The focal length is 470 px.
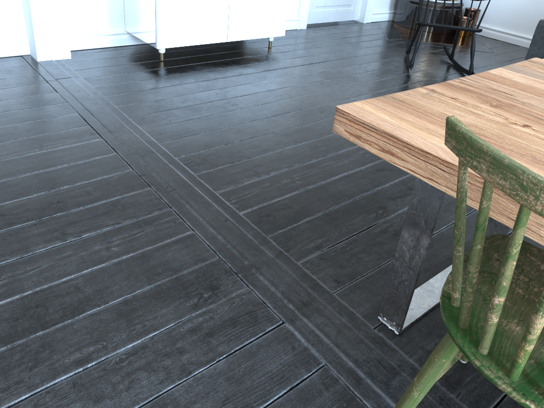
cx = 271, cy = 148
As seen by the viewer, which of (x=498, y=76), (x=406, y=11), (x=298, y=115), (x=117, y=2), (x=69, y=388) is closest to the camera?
(x=69, y=388)

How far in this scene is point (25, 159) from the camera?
207 cm

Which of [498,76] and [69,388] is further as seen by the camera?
[498,76]

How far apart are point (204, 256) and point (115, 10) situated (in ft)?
8.61

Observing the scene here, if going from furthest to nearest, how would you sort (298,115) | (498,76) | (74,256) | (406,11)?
(406,11), (298,115), (74,256), (498,76)

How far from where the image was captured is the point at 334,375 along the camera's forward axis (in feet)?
4.10

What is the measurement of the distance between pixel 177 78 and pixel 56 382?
7.52 feet

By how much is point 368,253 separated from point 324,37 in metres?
3.29

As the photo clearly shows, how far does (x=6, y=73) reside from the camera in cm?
297

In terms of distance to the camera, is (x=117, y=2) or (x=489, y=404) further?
(x=117, y=2)

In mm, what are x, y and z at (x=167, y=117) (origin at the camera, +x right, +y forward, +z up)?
(-581, 2605, 170)

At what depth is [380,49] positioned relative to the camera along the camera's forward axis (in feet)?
14.6

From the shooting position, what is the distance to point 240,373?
1.23 metres

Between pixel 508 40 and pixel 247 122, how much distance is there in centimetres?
398

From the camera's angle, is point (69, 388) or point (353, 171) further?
point (353, 171)

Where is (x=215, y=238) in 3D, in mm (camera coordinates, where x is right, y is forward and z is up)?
(-207, 1708, -329)

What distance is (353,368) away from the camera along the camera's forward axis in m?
1.27

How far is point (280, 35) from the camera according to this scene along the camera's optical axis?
4.01m

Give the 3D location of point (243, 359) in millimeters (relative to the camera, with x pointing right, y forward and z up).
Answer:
(-78, 1267, -573)

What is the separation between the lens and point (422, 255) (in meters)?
1.26

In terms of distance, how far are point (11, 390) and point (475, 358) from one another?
1.05 meters

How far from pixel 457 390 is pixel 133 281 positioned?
99cm

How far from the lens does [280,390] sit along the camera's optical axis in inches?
47.1
